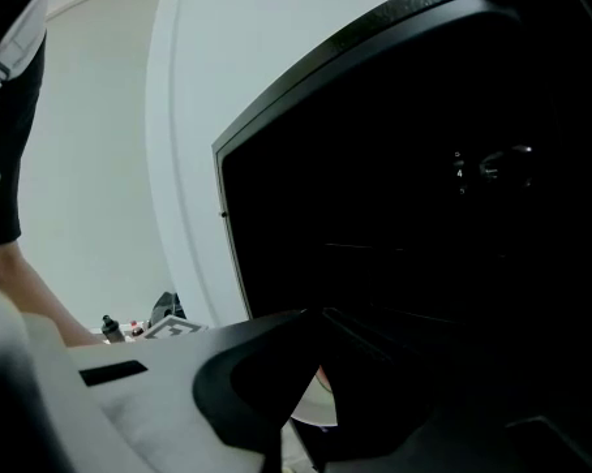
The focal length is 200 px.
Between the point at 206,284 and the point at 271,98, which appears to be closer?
the point at 271,98

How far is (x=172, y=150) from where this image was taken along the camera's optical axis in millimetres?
603

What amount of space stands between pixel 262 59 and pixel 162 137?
47.8cm

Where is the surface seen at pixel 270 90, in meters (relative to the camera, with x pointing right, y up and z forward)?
(-0.024, 0.119, 0.137)

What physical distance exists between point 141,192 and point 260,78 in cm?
70.5

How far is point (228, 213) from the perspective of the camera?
28.3 cm

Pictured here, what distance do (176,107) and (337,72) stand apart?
2.521 ft

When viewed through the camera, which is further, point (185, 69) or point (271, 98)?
point (185, 69)

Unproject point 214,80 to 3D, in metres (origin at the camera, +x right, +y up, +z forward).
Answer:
(-0.330, 0.580, 0.599)

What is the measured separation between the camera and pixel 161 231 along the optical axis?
623 millimetres

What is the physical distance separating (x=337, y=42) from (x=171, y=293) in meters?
1.045

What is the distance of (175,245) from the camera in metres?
0.642

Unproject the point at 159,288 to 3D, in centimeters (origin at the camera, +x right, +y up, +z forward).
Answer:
(-64.0, -25.3, 84.7)

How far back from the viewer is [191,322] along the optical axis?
688mm

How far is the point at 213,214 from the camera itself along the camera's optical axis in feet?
2.170

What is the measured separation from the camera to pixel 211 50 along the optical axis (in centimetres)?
57.5

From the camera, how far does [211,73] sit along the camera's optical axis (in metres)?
0.593

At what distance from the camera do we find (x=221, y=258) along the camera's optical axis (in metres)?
0.683

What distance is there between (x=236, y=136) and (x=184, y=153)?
0.558 metres

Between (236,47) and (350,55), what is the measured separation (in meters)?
0.877
